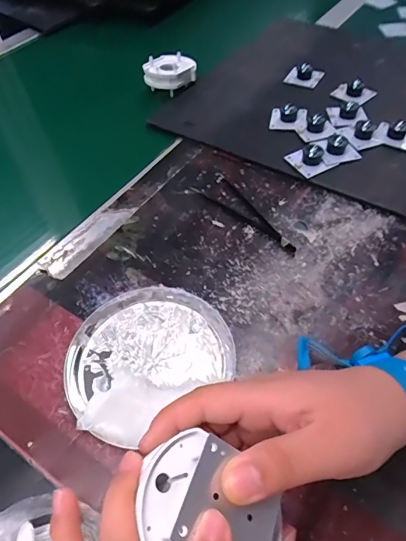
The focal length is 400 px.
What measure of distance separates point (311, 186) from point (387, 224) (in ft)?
0.285

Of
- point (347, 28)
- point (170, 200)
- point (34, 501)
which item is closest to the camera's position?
point (34, 501)

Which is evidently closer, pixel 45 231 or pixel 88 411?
pixel 88 411

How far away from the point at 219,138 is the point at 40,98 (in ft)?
1.688

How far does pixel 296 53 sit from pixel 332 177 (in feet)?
1.016

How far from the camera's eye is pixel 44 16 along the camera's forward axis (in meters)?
0.728

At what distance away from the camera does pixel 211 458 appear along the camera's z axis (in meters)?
0.175

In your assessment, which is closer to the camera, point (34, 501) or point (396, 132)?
point (34, 501)

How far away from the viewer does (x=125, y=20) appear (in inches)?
28.66

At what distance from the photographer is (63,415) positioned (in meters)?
0.300

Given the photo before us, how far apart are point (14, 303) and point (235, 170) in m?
0.268

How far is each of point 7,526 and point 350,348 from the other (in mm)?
261

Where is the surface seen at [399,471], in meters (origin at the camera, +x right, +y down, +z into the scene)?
(0.130, 0.133, 0.267)

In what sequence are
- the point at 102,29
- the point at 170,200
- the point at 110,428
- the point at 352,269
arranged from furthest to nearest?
the point at 102,29
the point at 170,200
the point at 352,269
the point at 110,428

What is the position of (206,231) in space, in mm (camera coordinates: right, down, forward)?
(4, -39, 403)

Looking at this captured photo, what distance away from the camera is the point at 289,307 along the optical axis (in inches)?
13.69

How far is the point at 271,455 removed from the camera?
172 mm

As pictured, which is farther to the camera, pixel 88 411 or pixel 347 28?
pixel 347 28

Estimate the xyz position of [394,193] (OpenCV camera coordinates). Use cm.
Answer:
(19.8, -7.9, 41.9)

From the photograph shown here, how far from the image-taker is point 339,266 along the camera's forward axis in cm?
37.1

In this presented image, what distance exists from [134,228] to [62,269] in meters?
0.081

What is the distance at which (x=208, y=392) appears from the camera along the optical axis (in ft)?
0.662

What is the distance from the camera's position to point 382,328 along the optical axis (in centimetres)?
33.0
